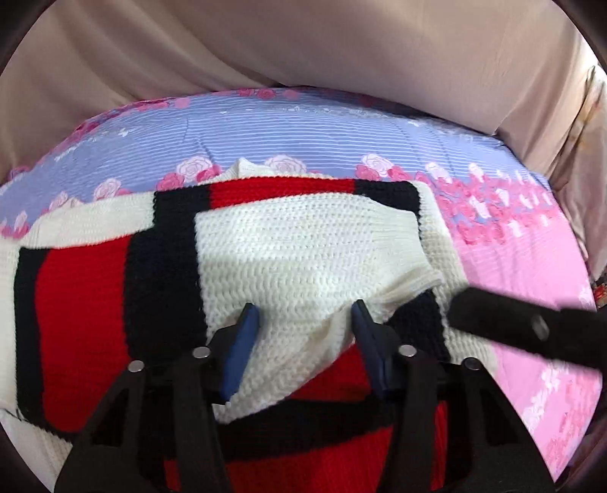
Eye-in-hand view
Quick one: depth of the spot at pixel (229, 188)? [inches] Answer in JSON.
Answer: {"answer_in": 6.1}
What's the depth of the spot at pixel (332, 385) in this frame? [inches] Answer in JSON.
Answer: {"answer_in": 4.5}
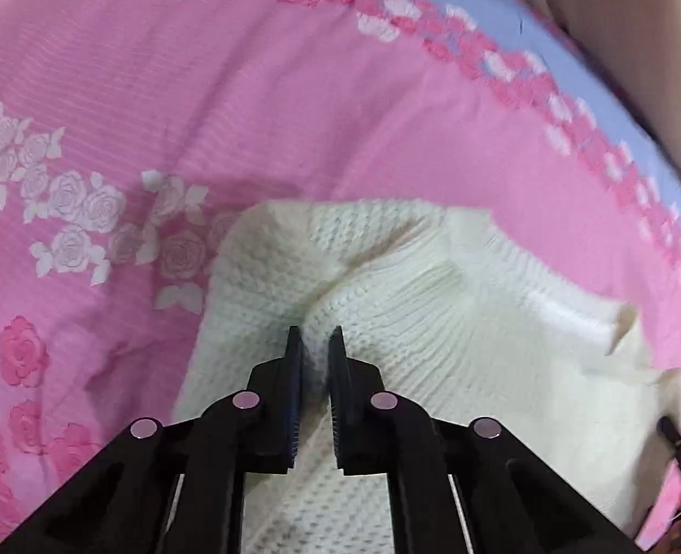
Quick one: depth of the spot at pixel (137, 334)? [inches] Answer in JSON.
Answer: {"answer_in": 5.1}
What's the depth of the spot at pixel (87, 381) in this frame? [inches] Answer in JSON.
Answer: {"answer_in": 4.6}
